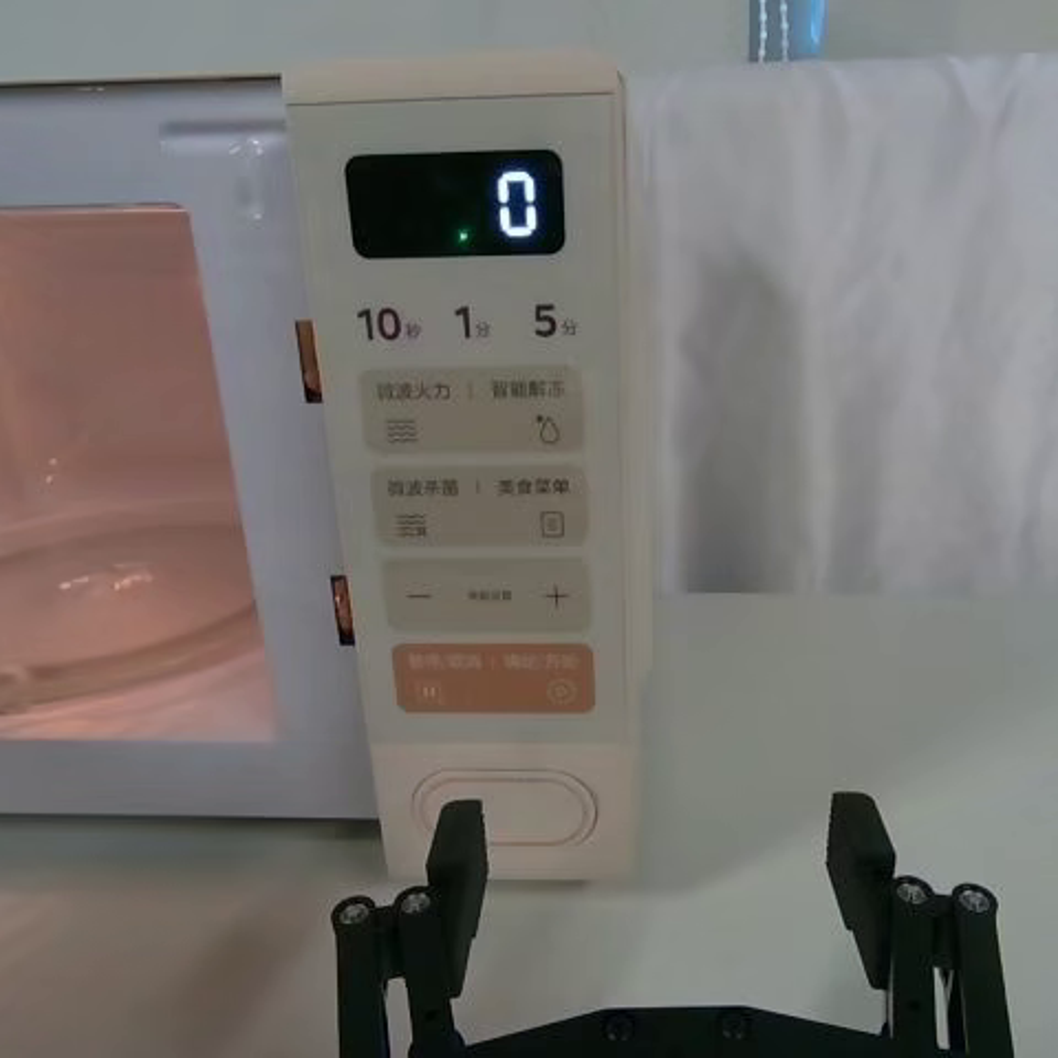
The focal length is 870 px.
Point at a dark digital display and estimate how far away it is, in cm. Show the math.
Location: (477, 203)
Endpoints: (349, 207), (563, 201)
Size in the image = sqrt((563 - 349)**2 + (207 - 201)**2) = 214 px
Real size ~ 5.2 cm
Distance from the camera = focal length * real size / size in the image = 870 * 5.2 / 214 = 21.1 cm
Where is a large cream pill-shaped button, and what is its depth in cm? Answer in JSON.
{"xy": [532, 805], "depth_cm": 27.1}
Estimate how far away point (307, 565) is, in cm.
24.6
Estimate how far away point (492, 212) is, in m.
0.210
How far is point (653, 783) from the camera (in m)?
0.352
